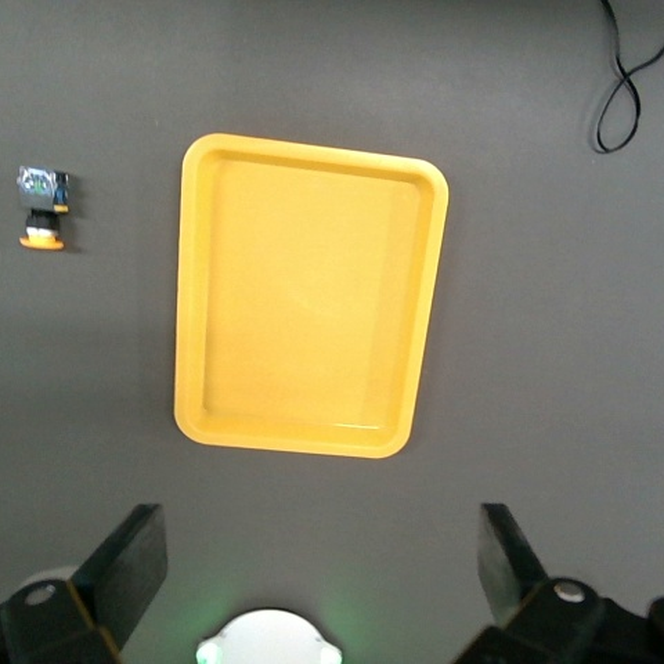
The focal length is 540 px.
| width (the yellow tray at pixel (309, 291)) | 27 centimetres |
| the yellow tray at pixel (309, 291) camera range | 59 centimetres |
